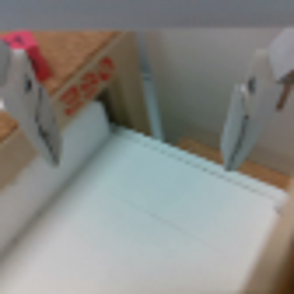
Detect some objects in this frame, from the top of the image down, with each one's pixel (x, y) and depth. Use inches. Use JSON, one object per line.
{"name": "pink block", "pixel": [22, 40], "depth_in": 13.3}
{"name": "brown wooden box", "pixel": [85, 64], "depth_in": 14.6}

